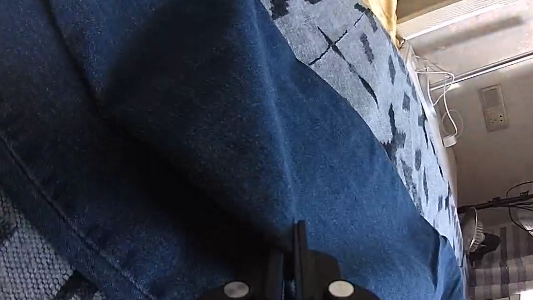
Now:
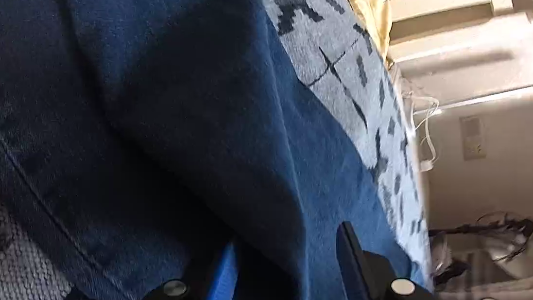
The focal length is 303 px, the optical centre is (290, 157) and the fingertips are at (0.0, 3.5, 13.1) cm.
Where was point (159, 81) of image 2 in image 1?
[145, 70]
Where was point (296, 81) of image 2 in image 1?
[294, 61]
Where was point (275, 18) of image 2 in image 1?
[267, 3]
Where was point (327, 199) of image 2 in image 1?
[337, 173]
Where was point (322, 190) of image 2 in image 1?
[330, 165]
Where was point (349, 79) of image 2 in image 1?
[354, 56]
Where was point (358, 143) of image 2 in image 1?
[368, 118]
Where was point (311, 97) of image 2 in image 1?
[311, 75]
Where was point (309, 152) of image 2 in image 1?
[312, 127]
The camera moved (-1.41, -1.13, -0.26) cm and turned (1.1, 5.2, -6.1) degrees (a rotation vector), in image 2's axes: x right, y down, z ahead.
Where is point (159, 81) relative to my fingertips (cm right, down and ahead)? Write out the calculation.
Match in image 1: (145, 70)
Lens distortion: too large to triangulate
Depth ≈ 11.4 cm
Right of the camera ≈ -5.4 cm
Down from the camera ≈ -3.1 cm
From the fingertips = (right, down, depth) − fingertips = (-5.4, -3.1, 11.4) − (0.0, 3.5, 13.1) = (-5.4, -6.6, -1.7) cm
Would the fingertips close on that exact spot? no
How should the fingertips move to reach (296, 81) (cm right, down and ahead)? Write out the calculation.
Match in image 1: (294, 61)
Lens distortion: small
With the camera's turn undone = (294, 61) rotated by (-1.1, -5.2, 6.1) degrees = (276, 67)
Disparity in x = 276 − 296 = -20 px
Pixels from centre = 276 − 290 = -14 px
Depth = (focal length × move right − pixels from centre × move ahead) ÷ disparity = (303 × (-1.41) − (-14) × (-0.26)) ÷ (-20) = (-427.23 − 3.64) ÷ (-20) = -430.87 ÷ (-20) = 21.5 cm
Right of the camera ≈ 0.4 cm
Down from the camera ≈ -5.6 cm
From the fingertips = (right, down, depth) − fingertips = (0.4, -5.6, 21.5) − (0.0, 3.5, 13.1) = (0.4, -9.1, 8.4) cm
Would the fingertips close on that exact spot? no
